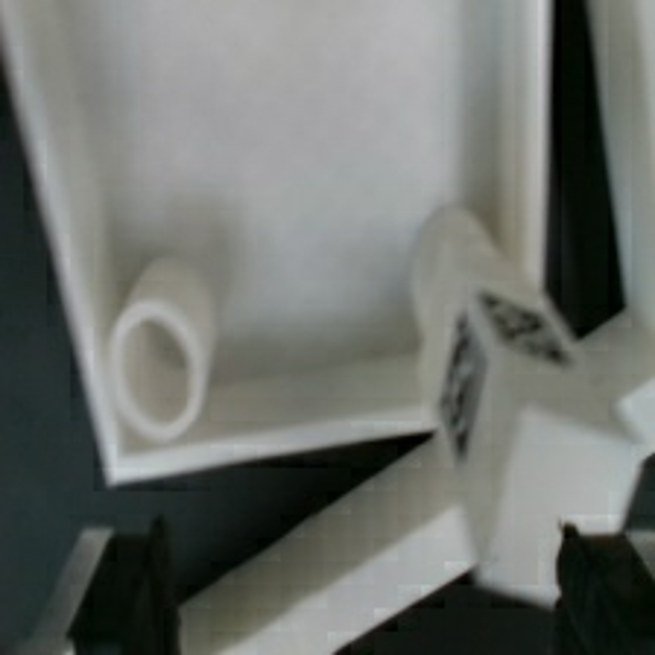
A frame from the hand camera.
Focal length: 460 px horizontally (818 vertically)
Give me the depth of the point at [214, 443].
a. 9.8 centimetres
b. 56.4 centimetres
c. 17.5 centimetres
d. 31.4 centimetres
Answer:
c
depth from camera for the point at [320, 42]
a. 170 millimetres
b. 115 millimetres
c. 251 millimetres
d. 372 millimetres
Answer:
a
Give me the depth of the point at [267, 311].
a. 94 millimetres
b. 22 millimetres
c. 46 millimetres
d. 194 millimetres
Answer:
d
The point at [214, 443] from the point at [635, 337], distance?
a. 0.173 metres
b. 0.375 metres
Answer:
a
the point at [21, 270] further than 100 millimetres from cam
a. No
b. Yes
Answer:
b
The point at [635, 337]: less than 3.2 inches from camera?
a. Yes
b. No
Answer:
b
